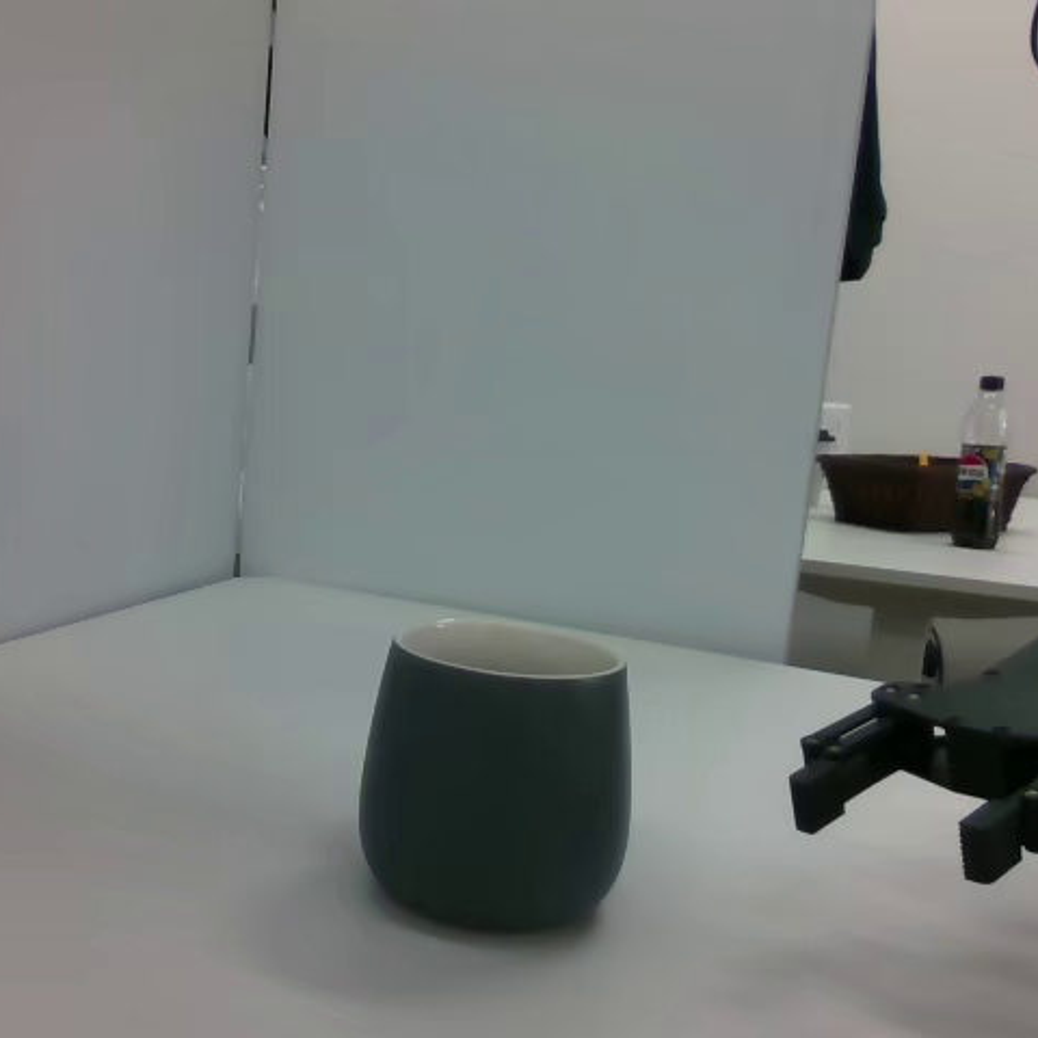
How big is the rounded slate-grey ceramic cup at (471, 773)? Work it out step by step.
True size ≈ 8.9 cm
Endpoints: (365, 764), (628, 788)
Apparent size = √((628 - 365)² + (788 - 764)²) = 264 px
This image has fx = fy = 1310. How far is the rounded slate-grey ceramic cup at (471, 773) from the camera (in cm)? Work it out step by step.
Distance from the camera = focal length × true size / apparent size = 1310 × 8.9 / 264 = 44.2 cm
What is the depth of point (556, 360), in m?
0.89
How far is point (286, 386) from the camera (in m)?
0.98
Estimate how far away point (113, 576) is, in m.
0.85
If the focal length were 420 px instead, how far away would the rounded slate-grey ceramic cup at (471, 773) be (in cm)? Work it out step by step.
Distance from the camera = focal length × true size / apparent size = 420 × 8.9 / 264 = 14.2 cm
